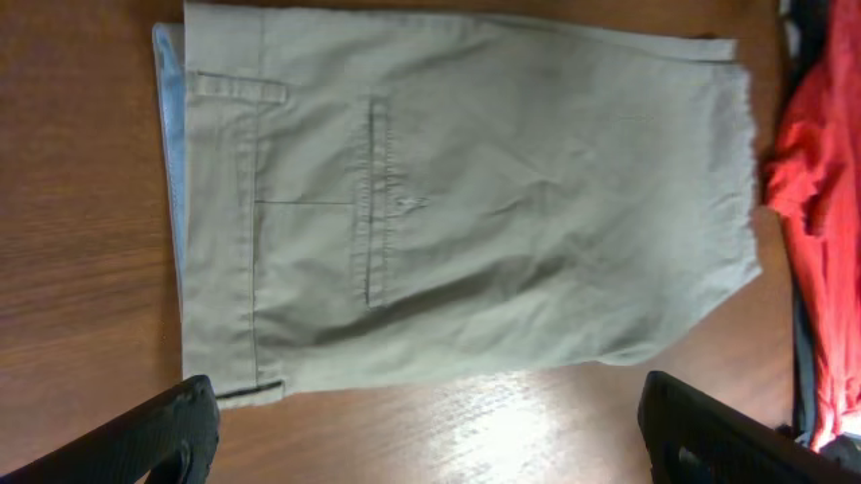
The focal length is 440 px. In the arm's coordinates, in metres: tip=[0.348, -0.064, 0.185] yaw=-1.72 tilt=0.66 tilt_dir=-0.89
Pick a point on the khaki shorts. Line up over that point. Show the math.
Khaki shorts: pixel (471, 175)
Where the gripper would land: (282, 300)
Gap right in the picture ≈ 0.141 m
Gap up in the picture ≈ 0.090 m
Picture right, in the arm's axes = (cos(yaw), sin(yaw)) = (cos(-1.72), sin(-1.72)) = (-0.149, -0.989)
Picture up, in the arm's axes = (-sin(yaw), cos(yaw)) = (0.989, -0.149)
Move = gap right · picture right + gap up · picture up = 0.141 · (-0.149, -0.989) + 0.090 · (0.989, -0.149) = (0.068, -0.153) m
New position = tip + move = (0.348, -0.064) + (0.068, -0.153) = (0.416, -0.217) m
Distance to move = √(0.068² + (-0.153)²) = 0.167 m
Lined up to begin with (within 0.02 m)? 0.167 ≥ 0.02, so no
